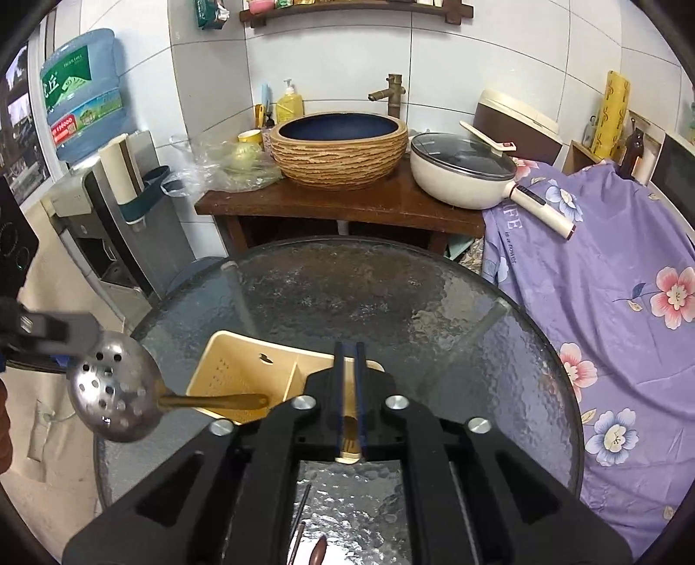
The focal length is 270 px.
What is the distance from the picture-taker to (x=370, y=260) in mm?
498

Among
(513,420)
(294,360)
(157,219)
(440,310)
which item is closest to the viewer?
(294,360)

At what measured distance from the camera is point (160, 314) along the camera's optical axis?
0.41 metres

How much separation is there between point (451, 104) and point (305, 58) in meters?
0.55

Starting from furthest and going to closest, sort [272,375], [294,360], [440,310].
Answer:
[440,310] > [272,375] > [294,360]

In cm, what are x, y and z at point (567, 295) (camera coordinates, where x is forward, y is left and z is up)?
(46.4, -51.5, -3.4)

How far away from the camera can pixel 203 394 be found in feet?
0.61

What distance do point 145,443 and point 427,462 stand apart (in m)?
0.42

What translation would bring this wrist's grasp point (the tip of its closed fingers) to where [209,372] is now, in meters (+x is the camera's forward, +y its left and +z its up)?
(0.066, 0.117, -0.041)

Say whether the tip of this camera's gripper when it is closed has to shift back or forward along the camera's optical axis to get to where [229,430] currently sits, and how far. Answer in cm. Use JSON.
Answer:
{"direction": "back", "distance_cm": 6.7}

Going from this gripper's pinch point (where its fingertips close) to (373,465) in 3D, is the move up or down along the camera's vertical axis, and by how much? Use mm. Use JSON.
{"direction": "down", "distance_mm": 183}

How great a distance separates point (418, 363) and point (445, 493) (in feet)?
1.08

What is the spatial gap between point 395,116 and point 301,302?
71.7 centimetres

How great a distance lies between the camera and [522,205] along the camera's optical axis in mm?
514

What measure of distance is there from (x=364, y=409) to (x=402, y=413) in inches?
0.48

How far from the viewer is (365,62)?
692 mm

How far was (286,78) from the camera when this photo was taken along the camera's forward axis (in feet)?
2.51

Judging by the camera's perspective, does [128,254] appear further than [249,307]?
Yes

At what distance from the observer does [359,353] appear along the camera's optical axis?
0.373 ft

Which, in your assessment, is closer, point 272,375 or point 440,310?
point 272,375

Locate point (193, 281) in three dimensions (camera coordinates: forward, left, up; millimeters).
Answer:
(469, 304, -1)

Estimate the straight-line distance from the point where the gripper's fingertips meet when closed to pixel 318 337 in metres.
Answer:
0.27

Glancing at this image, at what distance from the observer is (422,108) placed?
0.78 metres

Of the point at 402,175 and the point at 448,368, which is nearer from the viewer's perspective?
the point at 448,368

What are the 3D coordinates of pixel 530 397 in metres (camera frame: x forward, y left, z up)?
(0.299, -0.271, -0.172)

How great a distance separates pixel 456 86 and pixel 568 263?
693 millimetres

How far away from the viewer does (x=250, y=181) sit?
66.8 centimetres
